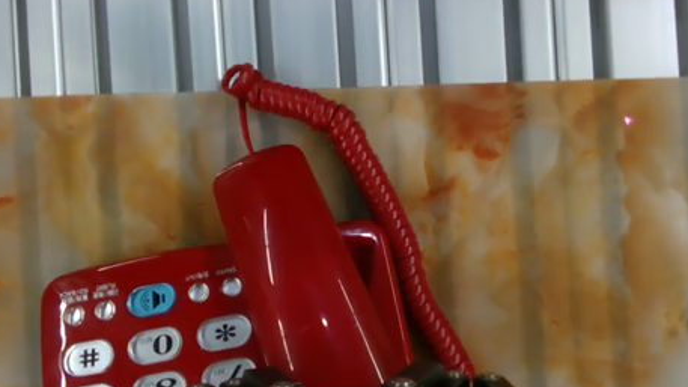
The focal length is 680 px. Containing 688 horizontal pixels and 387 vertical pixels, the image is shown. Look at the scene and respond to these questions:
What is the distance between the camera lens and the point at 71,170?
0.337 m

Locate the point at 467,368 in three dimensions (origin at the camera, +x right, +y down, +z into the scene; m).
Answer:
(0.056, 0.080, 0.309)

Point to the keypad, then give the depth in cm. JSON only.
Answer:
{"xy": [148, 357], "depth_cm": 29.6}

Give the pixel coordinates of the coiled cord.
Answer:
[366, 191]

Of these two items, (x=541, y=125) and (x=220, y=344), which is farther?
(x=541, y=125)

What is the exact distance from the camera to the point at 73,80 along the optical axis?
33.9 cm

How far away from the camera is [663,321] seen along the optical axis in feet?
1.054

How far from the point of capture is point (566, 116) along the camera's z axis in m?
0.325

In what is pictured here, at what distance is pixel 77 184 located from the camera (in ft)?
1.103

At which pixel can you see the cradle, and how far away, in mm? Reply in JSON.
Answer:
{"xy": [368, 255], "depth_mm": 304}

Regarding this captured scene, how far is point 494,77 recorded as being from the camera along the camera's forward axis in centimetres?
32.9

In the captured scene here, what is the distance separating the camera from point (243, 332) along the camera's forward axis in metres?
0.297

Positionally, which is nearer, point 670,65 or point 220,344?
point 220,344

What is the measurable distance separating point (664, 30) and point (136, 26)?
256mm

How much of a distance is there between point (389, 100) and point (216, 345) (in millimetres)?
140

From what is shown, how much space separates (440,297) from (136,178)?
6.28 inches

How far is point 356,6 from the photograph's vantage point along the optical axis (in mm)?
333

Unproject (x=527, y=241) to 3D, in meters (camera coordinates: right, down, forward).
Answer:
(0.088, 0.023, 0.325)

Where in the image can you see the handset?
(298, 282)

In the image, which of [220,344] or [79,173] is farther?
[79,173]

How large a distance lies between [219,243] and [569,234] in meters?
0.169
